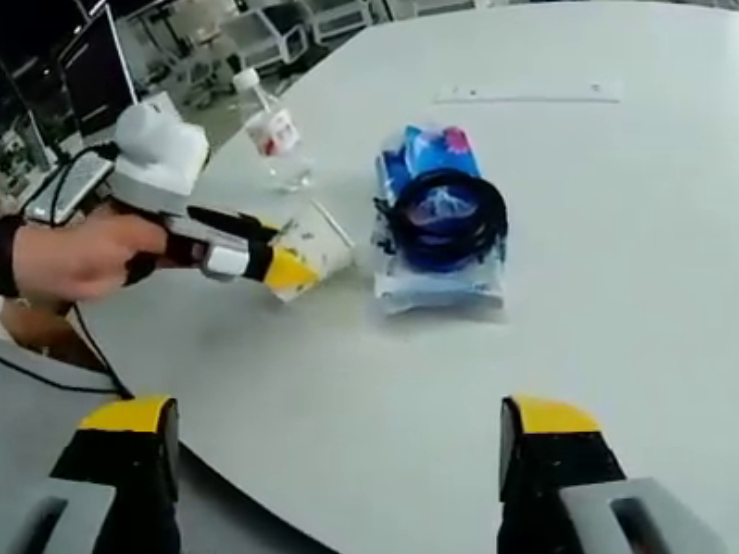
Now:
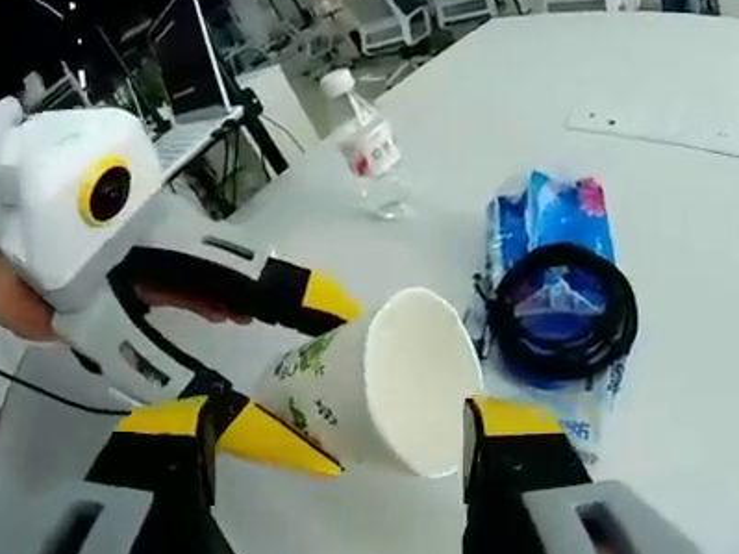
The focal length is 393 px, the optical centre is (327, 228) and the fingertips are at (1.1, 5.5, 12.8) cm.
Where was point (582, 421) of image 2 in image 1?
[482, 283]
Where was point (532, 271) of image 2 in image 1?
[418, 193]
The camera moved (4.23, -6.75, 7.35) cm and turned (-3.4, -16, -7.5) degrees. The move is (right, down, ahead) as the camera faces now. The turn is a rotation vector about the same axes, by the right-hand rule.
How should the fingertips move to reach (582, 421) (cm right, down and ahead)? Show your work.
In image 1: (482, 283)
Lens distortion: too large to triangulate
Estimated depth ≈ 17.5 cm
Right of the camera ≈ 15.0 cm
Down from the camera ≈ 11.4 cm
From the fingertips = (right, down, depth) - fingertips = (15.0, 11.4, 17.5) - (1.1, 5.5, 12.8) = (13.9, 5.9, 4.7) cm
Between the fingers? no
